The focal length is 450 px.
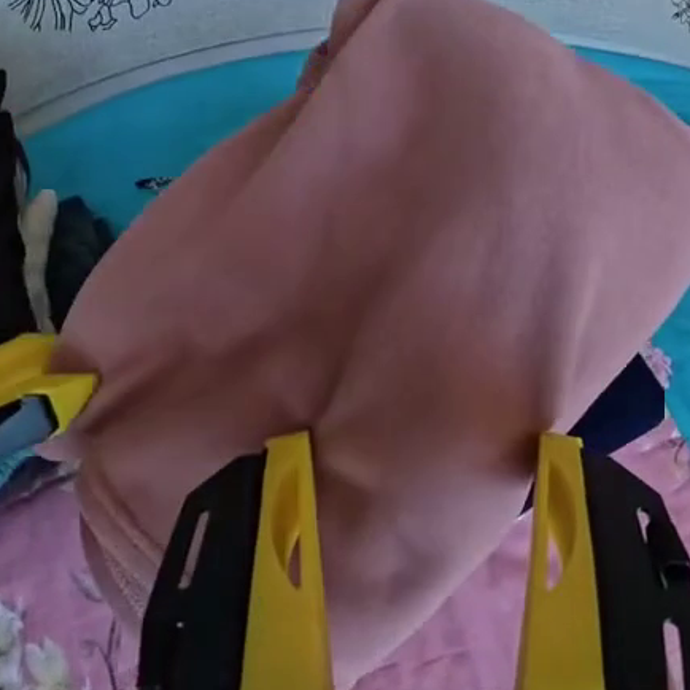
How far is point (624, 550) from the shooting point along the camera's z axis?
6.5cm

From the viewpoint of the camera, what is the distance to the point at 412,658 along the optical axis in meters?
0.251

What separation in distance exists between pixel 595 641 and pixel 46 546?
14.40 inches

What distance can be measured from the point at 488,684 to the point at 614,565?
0.885ft

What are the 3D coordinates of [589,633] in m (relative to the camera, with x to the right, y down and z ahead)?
(0.038, 0.045, 0.053)

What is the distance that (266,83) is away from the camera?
504 mm

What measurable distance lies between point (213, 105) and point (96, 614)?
0.512 m

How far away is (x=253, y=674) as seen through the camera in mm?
56

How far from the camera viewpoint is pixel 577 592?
6.0 centimetres

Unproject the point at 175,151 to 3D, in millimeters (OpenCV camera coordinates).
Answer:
(-183, -208, 452)

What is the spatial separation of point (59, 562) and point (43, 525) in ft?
0.103

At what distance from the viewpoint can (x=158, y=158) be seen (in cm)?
44.7

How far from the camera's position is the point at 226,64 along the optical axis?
0.525 metres

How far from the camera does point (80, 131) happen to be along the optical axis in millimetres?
479

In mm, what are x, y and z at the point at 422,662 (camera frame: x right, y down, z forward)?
(46, 214, 250)

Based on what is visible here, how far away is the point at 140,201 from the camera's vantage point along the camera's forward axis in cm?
41.3
